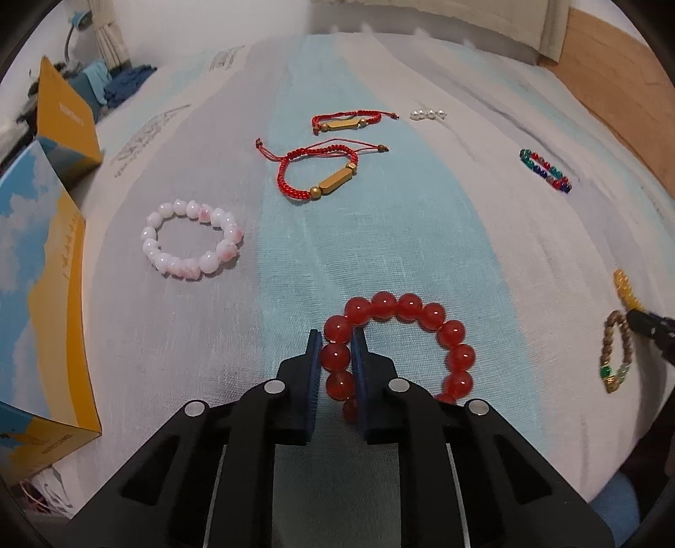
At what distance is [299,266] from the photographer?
14.1 cm

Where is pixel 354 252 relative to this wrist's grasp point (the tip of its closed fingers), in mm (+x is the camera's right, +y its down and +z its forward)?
(11, -48, 15)

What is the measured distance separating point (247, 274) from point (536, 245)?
198 mm

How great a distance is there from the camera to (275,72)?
0.425 m

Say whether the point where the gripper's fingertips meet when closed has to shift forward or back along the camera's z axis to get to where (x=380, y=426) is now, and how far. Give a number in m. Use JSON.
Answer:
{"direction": "back", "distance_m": 0.065}

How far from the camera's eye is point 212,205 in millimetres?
169

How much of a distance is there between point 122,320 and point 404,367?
0.547 ft

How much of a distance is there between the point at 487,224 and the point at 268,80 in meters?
0.475

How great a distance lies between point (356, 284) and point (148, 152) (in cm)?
31.8

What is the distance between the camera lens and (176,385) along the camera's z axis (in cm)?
10.4

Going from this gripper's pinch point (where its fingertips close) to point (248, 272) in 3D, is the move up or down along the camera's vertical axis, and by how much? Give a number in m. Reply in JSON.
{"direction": "up", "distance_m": 0.037}

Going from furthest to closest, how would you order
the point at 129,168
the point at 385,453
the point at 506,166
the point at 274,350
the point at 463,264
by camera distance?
1. the point at 129,168
2. the point at 506,166
3. the point at 463,264
4. the point at 274,350
5. the point at 385,453

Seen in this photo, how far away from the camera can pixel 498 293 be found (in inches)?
5.12

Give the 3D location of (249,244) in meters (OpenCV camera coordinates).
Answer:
(-0.051, -0.019, 0.149)

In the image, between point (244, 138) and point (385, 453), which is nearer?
point (385, 453)

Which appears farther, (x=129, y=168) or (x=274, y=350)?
(x=129, y=168)

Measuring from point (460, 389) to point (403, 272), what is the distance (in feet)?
0.226

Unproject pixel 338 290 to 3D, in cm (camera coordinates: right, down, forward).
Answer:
(0.1, 0.7, 13.4)

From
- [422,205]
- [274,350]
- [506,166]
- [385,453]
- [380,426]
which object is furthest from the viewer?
[506,166]

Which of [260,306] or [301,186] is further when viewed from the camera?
[301,186]

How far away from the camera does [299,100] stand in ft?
0.960

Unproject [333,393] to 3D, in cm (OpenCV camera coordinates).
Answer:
(-0.1, 5.1, 10.5)

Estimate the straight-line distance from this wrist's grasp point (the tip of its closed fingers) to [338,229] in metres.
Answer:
0.068

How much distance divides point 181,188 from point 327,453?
0.216 meters

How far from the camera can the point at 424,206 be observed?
164 millimetres

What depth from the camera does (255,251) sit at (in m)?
0.146

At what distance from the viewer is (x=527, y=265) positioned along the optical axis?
5.49 inches
